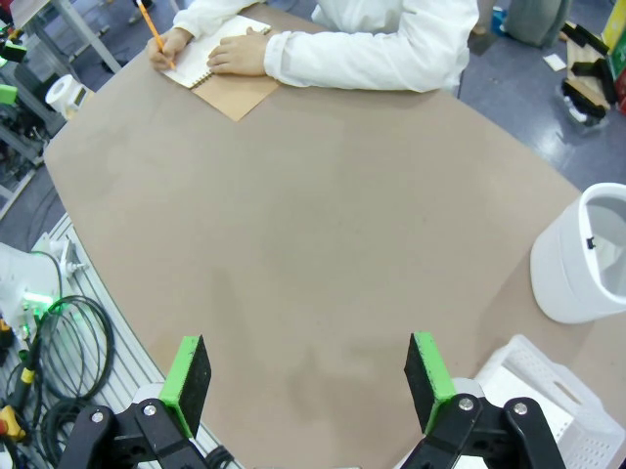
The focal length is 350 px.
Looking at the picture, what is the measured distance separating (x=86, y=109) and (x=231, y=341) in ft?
2.052

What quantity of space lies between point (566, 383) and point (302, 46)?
1.919 feet

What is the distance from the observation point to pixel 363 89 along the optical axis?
0.534 metres

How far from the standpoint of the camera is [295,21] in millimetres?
622

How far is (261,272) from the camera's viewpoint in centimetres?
45.8

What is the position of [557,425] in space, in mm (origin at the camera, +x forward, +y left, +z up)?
(330, -307, -230)

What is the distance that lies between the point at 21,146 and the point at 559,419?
9.103 ft

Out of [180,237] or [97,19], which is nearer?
[180,237]

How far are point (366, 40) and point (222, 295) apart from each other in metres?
0.428

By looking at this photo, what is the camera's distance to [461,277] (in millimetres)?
417

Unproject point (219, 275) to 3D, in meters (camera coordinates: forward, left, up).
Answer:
(0.466, 0.126, -0.043)

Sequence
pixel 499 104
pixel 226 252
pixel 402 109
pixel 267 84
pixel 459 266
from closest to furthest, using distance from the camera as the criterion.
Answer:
1. pixel 459 266
2. pixel 226 252
3. pixel 402 109
4. pixel 267 84
5. pixel 499 104

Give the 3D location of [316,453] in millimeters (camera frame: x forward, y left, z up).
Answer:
(372, -3, -251)

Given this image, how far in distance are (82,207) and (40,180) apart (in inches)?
77.13

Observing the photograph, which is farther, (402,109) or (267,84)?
(267,84)

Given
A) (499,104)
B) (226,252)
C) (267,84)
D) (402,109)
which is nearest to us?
(226,252)

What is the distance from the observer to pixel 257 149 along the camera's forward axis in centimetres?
52.3

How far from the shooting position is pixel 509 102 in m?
1.511

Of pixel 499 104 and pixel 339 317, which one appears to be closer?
pixel 339 317

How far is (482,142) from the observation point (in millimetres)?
474

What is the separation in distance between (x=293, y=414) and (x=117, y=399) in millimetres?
413

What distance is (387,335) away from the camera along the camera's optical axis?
0.408 m

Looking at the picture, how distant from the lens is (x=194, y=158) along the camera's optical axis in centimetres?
53.8
